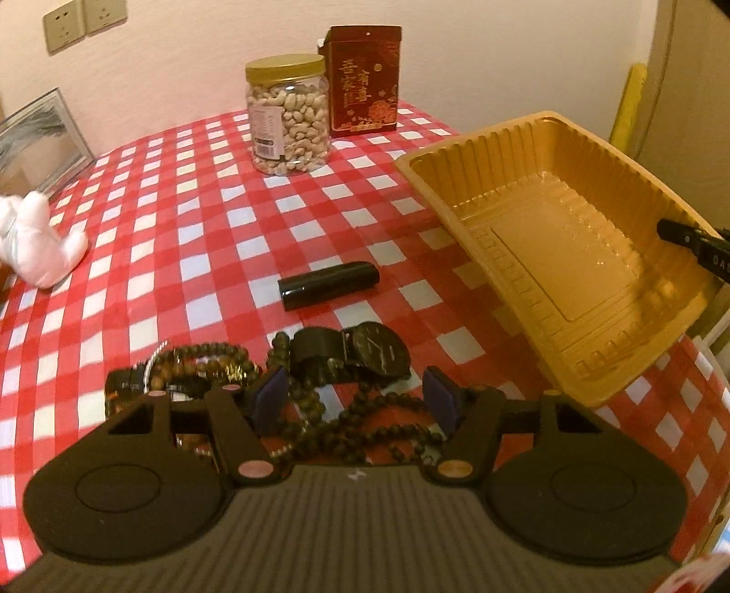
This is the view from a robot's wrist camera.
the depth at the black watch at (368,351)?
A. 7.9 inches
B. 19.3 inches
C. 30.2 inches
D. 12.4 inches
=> A
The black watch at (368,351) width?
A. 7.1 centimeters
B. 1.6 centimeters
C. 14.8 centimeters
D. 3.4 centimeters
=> D
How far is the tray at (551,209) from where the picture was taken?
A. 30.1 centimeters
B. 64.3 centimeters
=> A
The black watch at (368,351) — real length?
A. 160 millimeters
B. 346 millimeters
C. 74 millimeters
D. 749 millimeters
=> C
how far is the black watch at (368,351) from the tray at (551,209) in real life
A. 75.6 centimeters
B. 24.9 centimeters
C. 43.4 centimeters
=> B
